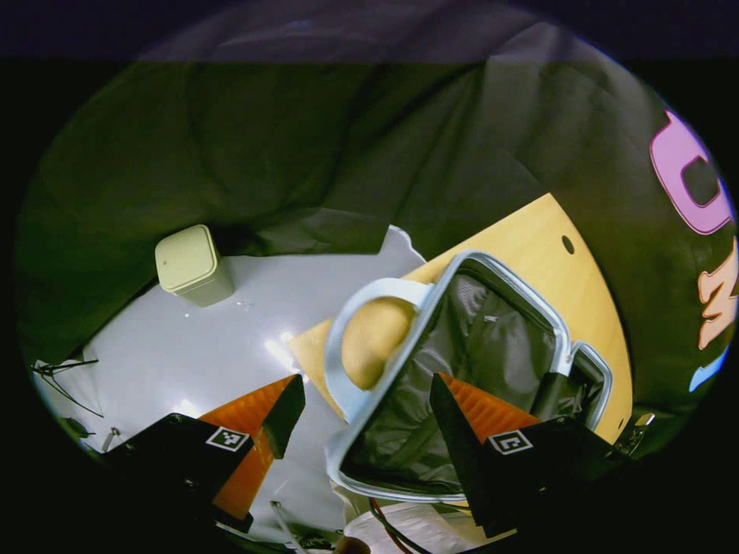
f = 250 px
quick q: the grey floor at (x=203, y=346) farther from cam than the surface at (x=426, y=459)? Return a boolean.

True

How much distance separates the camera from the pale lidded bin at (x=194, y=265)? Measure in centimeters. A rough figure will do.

Around 60 centimeters

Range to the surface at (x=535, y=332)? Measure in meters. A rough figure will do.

Around 0.26 meters

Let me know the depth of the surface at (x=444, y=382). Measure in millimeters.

Around 121 millimeters

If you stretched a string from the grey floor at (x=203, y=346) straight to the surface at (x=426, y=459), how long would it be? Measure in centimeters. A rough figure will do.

Around 93 centimeters

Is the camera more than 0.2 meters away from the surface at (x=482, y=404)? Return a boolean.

False

